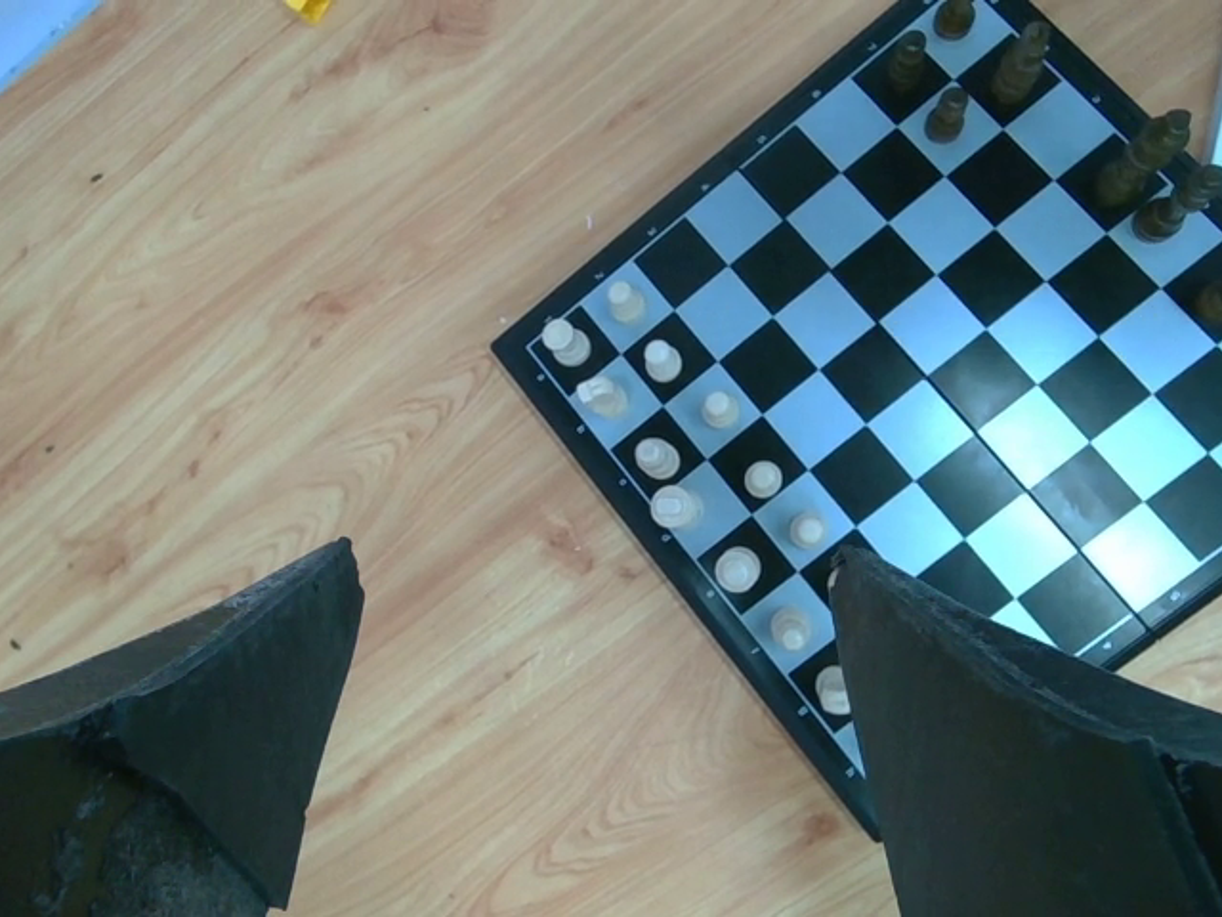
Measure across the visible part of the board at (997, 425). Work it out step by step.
Real span ~ 27.9 cm
Edge pixels: (759, 118), (1160, 634)
Apparent span = sqrt((1160 - 759)**2 + (634 - 118)**2) = 653 px
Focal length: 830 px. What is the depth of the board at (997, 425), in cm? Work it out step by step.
Depth = focal length * real span / apparent span = 830 * 27.9 / 653 = 35.5 cm
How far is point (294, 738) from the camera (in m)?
0.12
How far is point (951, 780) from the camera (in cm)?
9.9
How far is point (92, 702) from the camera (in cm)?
7.7
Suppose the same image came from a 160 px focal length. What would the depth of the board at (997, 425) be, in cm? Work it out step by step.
Depth = focal length * real span / apparent span = 160 * 27.9 / 653 = 6.8 cm
